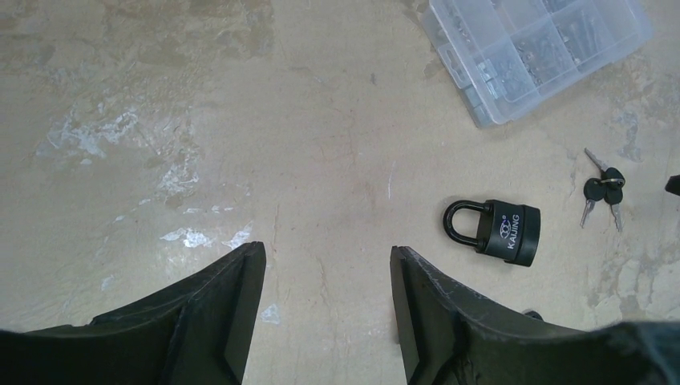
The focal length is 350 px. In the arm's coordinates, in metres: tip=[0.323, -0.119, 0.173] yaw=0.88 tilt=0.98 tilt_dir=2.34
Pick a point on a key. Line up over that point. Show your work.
Key: at (593, 188)
Where the gripper would land: (305, 245)
Error right in the picture ≈ 0.302 m
Error up in the picture ≈ 0.059 m
Picture right, in the arm's axes = (cos(yaw), sin(yaw)) = (cos(0.88), sin(0.88)) = (0.637, 0.771)
Picture up, in the arm's axes = (-sin(yaw), cos(yaw)) = (-0.771, 0.637)
Move = error right × picture right + error up × picture up = 0.302 × (0.637, 0.771) + 0.059 × (-0.771, 0.637) = (0.147, 0.270) m
Target = tip + move = (0.323, -0.119) + (0.147, 0.270) = (0.470, 0.151) m
Distance to move = √(0.147² + 0.270²) = 0.307 m
Already lined up (within 0.02 m)? 0.307 ≥ 0.02, so no
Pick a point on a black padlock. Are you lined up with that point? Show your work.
Black padlock: at (508, 228)
Where the gripper would land: (305, 245)
Error right in the picture ≈ 0.183 m
Error up in the picture ≈ 0.015 m
Picture right, in the arm's axes = (cos(yaw), sin(yaw)) = (cos(0.88), sin(0.88)) = (0.637, 0.771)
Picture up, in the arm's axes = (-sin(yaw), cos(yaw)) = (-0.771, 0.637)
Move = error right × picture right + error up × picture up = 0.183 × (0.637, 0.771) + 0.015 × (-0.771, 0.637) = (0.105, 0.151) m
Target = tip + move = (0.323, -0.119) + (0.105, 0.151) = (0.428, 0.032) m
Distance to move = √(0.105² + 0.151²) = 0.184 m
Lined up (within 0.02 m)? 0.184 ≥ 0.02, so no
